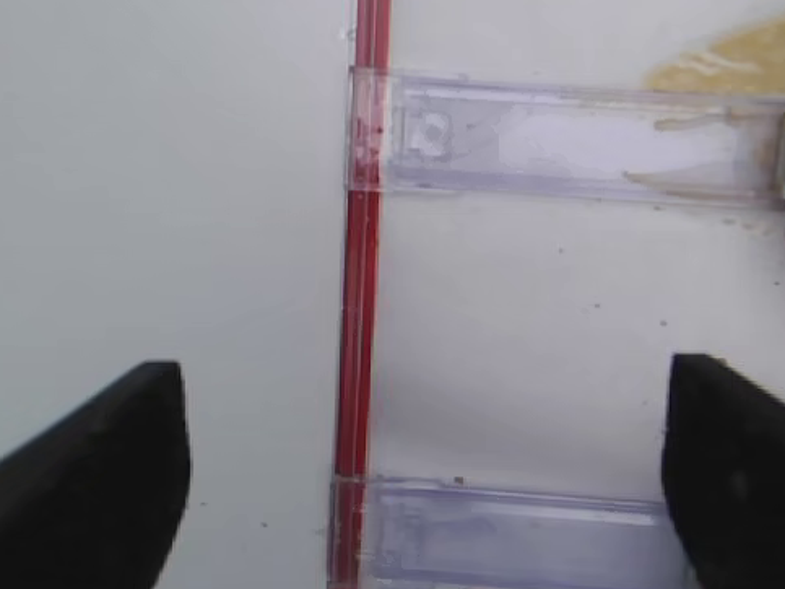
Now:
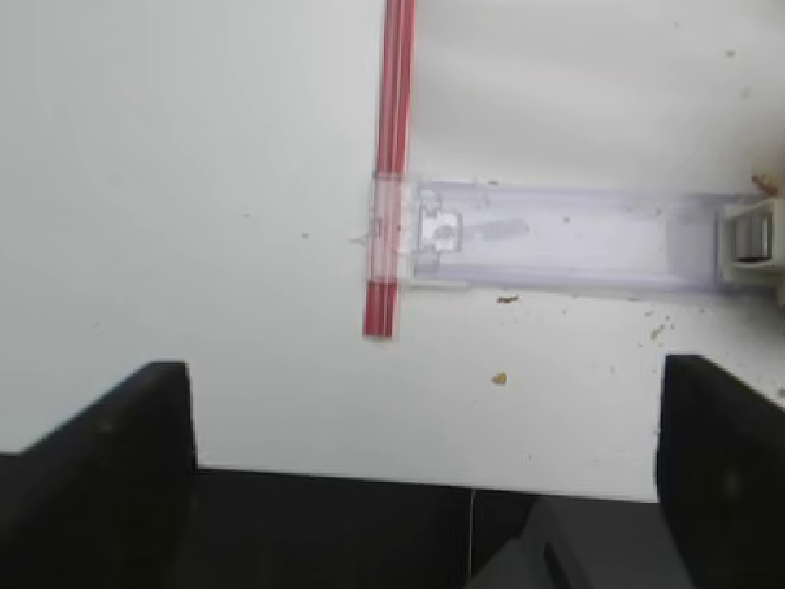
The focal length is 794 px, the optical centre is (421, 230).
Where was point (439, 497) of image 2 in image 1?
hidden
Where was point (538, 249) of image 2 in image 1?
[505, 550]
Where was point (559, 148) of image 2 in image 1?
[531, 451]
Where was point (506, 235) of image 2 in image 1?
[472, 535]
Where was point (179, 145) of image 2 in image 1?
hidden
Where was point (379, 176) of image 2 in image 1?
[338, 477]
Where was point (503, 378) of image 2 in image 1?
out of view
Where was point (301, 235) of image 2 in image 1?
[261, 528]
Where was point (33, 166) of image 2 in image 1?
out of view
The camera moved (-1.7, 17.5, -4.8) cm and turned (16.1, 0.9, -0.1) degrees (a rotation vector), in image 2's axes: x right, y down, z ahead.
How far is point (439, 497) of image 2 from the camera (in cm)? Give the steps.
Match in image 1: hidden, so can't triangulate
Depth by eye ≈ 66.0 cm
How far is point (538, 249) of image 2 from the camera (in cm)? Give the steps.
Match in image 1: (505, 550)
Lens distortion: small
Corrected for the turn = (505, 550) rotated by (-16.1, -0.9, 0.1) degrees = (505, 851)
Parallax in y = 851 − 249 = 602 px
Pixels from centre = 851 − 230 = 621 px
Depth = (focal length × move down − pixels from centre × move ahead) / parallax = (794 × 17.5 − 621 × (-4.8)) / 602 = (13895 − (-2980.8)) / 602 = 16875.8 / 602 = 28.0 cm
